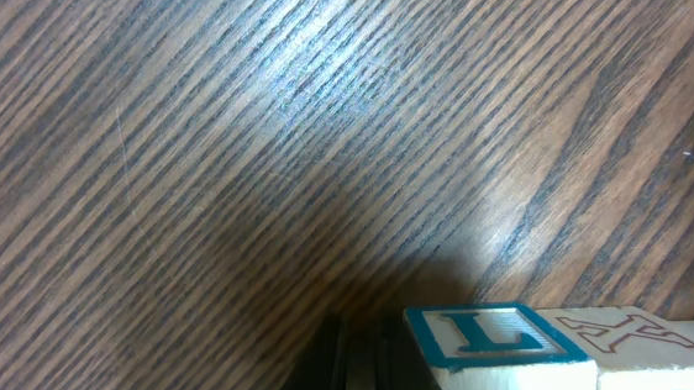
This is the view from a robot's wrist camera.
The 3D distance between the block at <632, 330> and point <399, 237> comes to 6 cm.
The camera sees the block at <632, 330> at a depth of 9 cm.
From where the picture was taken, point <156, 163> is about 9 cm away.
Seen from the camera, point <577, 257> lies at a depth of 10 cm.
